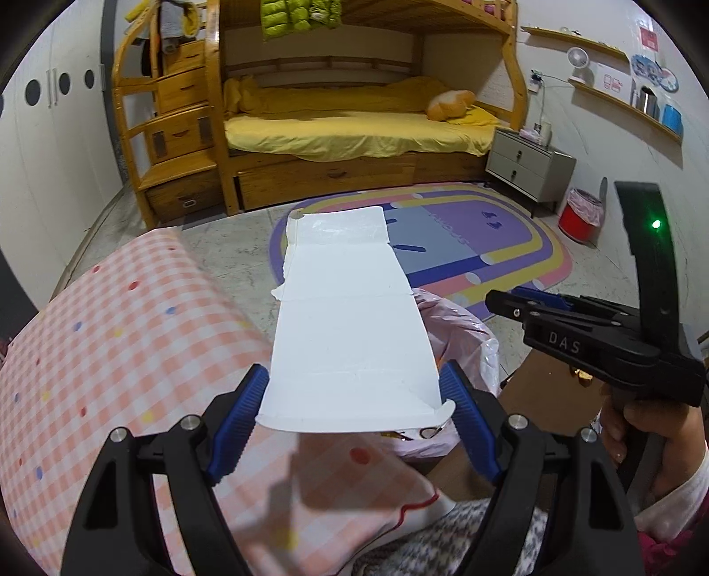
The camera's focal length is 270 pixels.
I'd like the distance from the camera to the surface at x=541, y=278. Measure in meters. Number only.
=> 0.936
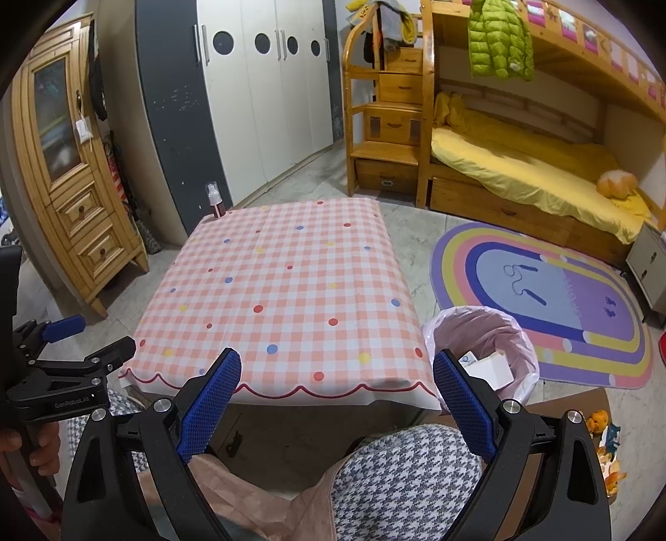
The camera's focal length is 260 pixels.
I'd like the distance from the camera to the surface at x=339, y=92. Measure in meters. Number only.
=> 2.193
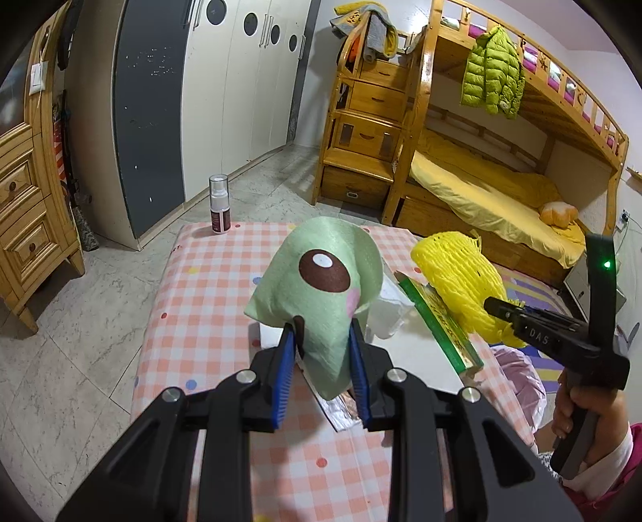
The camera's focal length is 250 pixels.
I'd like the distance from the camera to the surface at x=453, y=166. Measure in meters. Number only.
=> 1.754
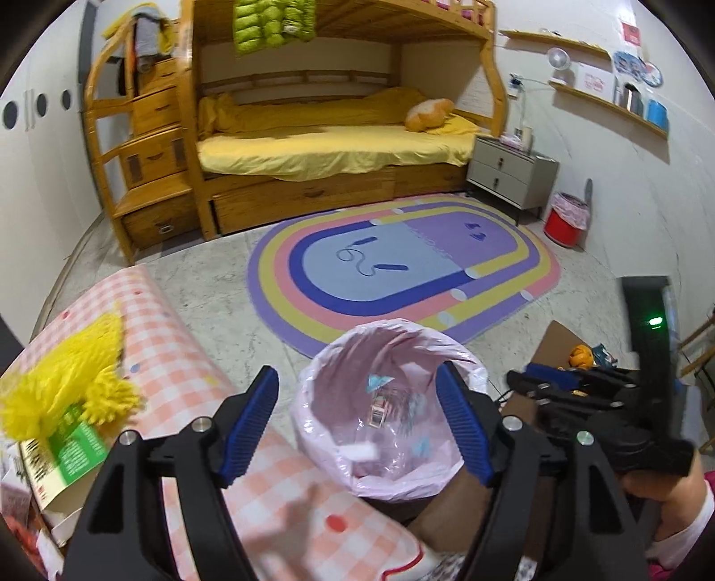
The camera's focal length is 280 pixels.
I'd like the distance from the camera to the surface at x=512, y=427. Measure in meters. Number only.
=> 0.069
